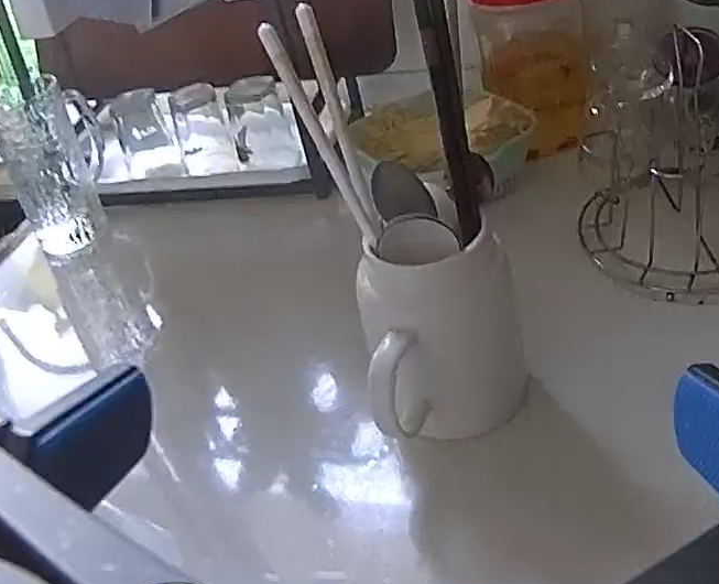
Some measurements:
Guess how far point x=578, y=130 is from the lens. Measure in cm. Roughly 70.6 centimetres from the viewpoint.
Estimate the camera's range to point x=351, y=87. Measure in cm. The depth is 82.2 centimetres.
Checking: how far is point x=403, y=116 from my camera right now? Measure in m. 0.707 metres or so.
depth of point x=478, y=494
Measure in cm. 43.4 centimetres from the camera.
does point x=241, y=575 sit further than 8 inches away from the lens yes
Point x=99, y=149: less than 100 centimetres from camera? yes
